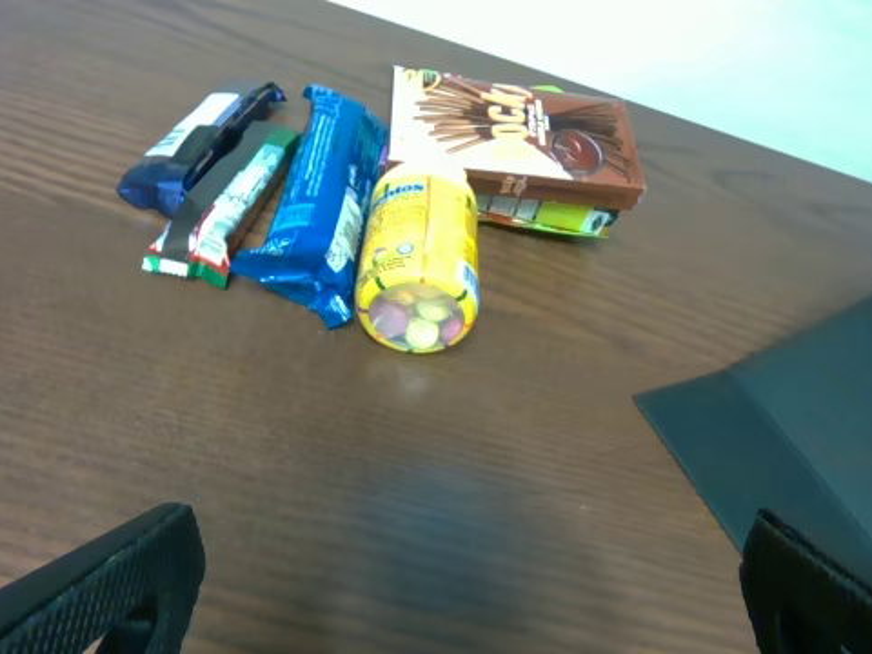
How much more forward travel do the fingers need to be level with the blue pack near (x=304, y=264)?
176 mm forward.
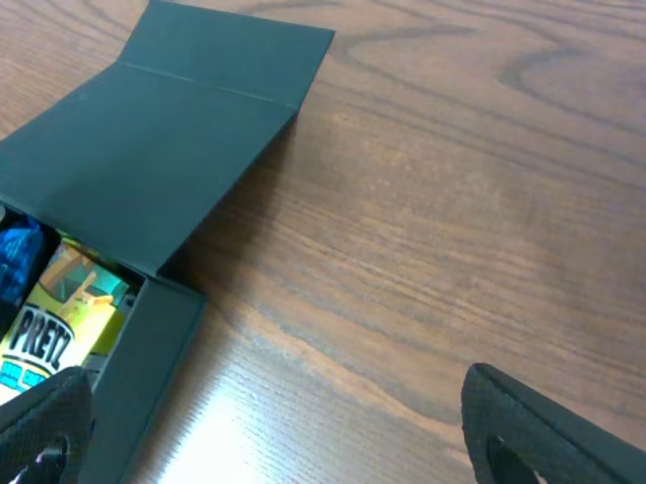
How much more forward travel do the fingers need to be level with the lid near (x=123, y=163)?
245 mm forward.
